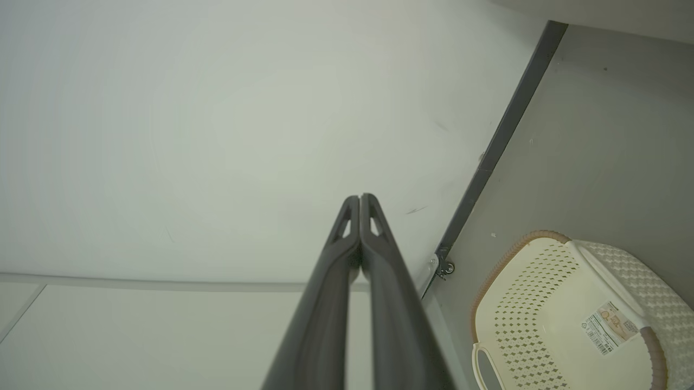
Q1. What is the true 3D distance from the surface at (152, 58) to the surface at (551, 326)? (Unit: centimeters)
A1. Roughly 87.1 cm.

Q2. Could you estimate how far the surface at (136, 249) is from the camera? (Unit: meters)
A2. About 0.734 m from the camera.

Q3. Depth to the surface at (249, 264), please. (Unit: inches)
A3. Roughly 32.4 in.

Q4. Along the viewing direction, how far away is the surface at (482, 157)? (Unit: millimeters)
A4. Close to 666 mm.

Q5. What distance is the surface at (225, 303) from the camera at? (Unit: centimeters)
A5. About 81.2 cm.

